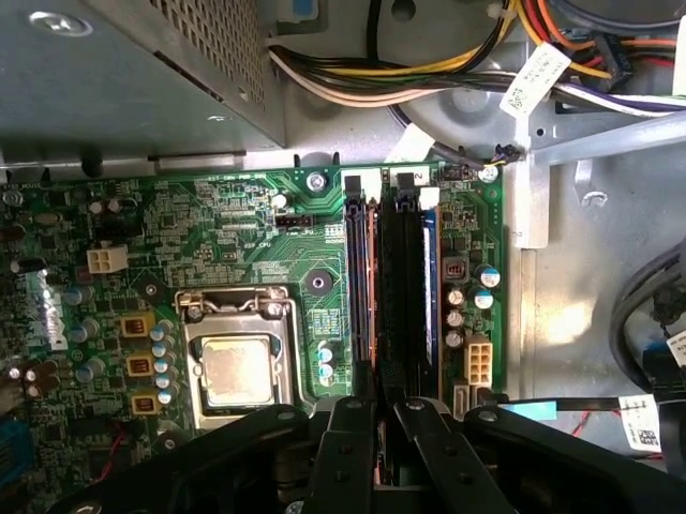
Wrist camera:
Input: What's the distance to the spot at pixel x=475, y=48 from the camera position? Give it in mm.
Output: The camera is 168 millimeters from the spot at pixel x=475, y=48.
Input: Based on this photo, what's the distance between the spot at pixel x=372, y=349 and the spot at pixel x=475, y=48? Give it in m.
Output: 0.125 meters
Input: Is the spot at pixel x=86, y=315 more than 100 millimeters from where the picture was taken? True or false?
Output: true
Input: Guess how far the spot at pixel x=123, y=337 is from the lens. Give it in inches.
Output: Approximately 7.5 inches.
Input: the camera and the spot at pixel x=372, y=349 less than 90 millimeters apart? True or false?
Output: false
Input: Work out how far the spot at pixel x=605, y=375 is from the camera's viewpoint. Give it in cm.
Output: 20.6 centimeters, roughly.
